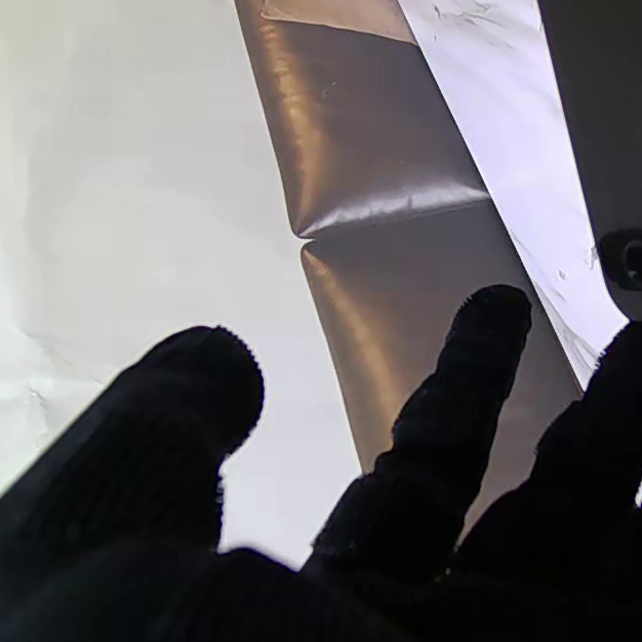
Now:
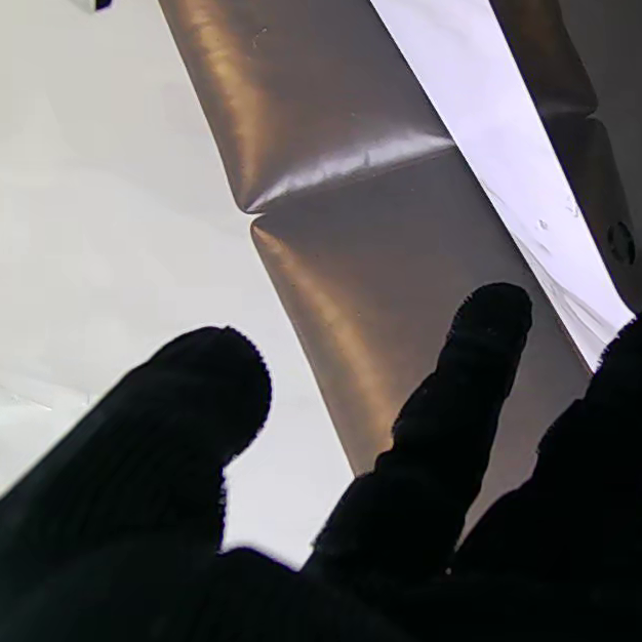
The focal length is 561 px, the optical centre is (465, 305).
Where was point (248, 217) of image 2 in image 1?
[300, 241]
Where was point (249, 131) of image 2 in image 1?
[310, 167]
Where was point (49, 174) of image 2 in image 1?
[135, 186]
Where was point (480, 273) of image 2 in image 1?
hidden
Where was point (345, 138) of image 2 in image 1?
[393, 182]
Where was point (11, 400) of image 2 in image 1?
[74, 376]
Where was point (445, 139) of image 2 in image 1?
[482, 192]
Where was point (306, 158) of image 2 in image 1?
[356, 196]
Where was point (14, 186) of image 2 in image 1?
[104, 192]
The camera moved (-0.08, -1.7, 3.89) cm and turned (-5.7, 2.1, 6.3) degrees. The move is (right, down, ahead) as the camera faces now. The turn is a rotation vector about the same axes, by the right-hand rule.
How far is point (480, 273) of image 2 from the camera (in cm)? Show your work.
In image 1: hidden, so can't triangulate
Depth: about 43.7 cm
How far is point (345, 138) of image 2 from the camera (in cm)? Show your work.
In image 1: (393, 182)
Lens distortion: small
Without the rotation = (393, 182) rotated by (5.7, -2.1, -6.3) degrees = (353, 131)
Disparity in x = 353 - 345 = 8 px, too small to triangulate
Depth: about 45.7 cm
